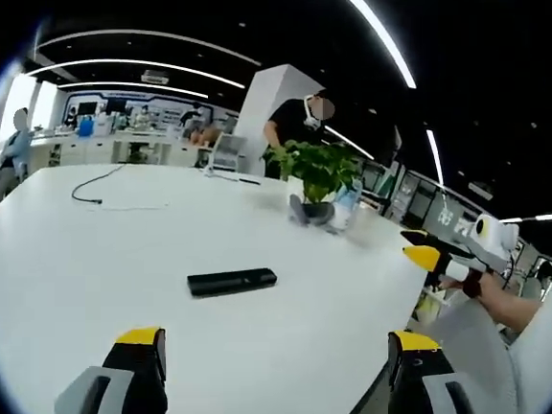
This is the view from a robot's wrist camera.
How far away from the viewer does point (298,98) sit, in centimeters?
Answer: about 289.9 centimeters
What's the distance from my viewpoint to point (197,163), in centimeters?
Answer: about 260.2 centimeters
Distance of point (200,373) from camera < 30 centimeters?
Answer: yes
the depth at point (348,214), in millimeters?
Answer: about 720 millimeters
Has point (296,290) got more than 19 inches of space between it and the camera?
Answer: no
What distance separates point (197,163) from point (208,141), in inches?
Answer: about 13.6 inches
